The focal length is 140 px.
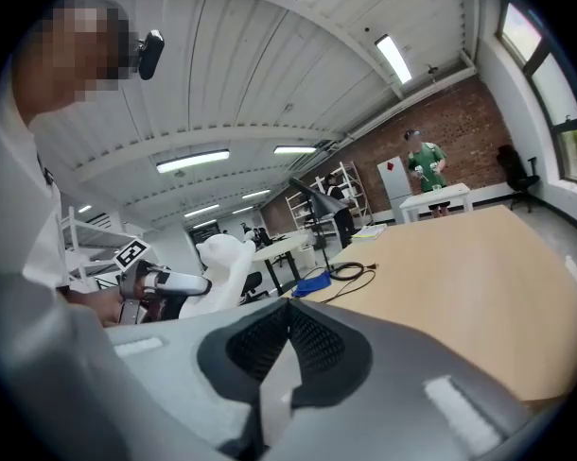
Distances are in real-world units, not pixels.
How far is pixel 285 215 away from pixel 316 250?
2196 millimetres

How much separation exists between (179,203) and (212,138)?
2.90 m

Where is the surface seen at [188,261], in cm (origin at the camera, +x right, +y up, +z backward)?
(-346.2, -105.7, -435.3)

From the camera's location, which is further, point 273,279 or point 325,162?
point 325,162

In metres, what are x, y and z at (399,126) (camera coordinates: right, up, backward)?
(2.330, 2.219, -2.175)

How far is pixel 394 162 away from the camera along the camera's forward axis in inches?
87.11

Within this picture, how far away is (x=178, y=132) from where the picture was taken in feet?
4.83

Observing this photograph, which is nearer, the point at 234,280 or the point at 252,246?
the point at 234,280

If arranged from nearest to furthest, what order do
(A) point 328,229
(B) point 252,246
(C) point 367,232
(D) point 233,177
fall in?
(B) point 252,246, (C) point 367,232, (D) point 233,177, (A) point 328,229

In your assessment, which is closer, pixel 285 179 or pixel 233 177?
pixel 233 177

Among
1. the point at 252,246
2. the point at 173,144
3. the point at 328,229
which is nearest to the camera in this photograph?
the point at 252,246

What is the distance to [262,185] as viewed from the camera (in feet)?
16.26

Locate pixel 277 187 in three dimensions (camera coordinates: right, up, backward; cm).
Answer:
(-40.0, 158.5, -515.7)

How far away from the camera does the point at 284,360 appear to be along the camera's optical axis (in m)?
0.30

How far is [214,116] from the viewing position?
5.092 feet

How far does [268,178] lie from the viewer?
4.66 metres

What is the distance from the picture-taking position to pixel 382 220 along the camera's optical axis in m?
3.24

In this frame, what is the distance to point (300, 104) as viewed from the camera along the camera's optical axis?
1.91 meters

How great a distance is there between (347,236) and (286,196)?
3140mm

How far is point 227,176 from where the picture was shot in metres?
3.54

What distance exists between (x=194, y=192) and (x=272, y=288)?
3.25 metres

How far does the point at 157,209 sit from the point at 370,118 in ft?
19.58

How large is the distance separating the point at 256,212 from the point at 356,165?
3.90 m
